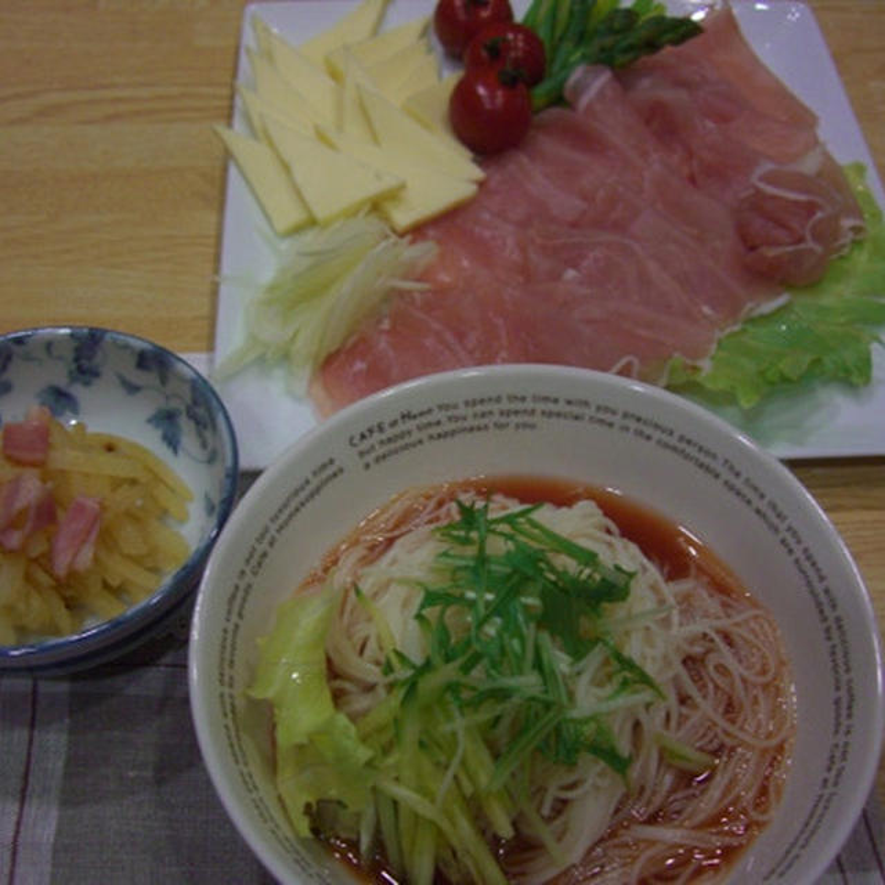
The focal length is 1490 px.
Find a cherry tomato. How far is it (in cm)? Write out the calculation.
Position in the image: (490, 109)
Edges: (484, 68), (495, 152)
Size in pixels = sqrt((495 - 484)^2 + (152 - 68)^2) = 85 px
Real size ≈ 2.9 cm
Distance from the camera = focal length * real size / size in pixels = 1490 * 2.9 / 85 = 50.8 cm
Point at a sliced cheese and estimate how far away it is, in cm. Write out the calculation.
Position in the image: (416, 188)
Edges: (317, 133), (454, 208)
Size in pixels = sqrt((454 - 317)^2 + (208 - 133)^2) = 156 px
Real size ≈ 5.3 cm
Distance from the camera = focal length * real size / size in pixels = 1490 * 5.3 / 156 = 50.6 cm
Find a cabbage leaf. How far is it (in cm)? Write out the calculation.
Position in the image: (310, 714)
Edges: (288, 600), (307, 833)
Size in pixels = sqrt((307 - 288)^2 + (833 - 600)^2) = 234 px
Real size ≈ 5.5 cm
Distance from the camera = focal length * real size / size in pixels = 1490 * 5.5 / 234 = 35.0 cm
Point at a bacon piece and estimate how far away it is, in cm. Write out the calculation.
Position in the image: (76, 537)
Edges: (62, 578), (90, 498)
Size in pixels = sqrt((90 - 62)^2 + (578 - 498)^2) = 85 px
Real size ≈ 2.3 cm
Distance from the camera = focal length * real size / size in pixels = 1490 * 2.3 / 85 = 40.3 cm
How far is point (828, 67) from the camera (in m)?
0.546
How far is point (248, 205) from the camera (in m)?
0.505
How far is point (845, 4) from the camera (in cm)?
57.4
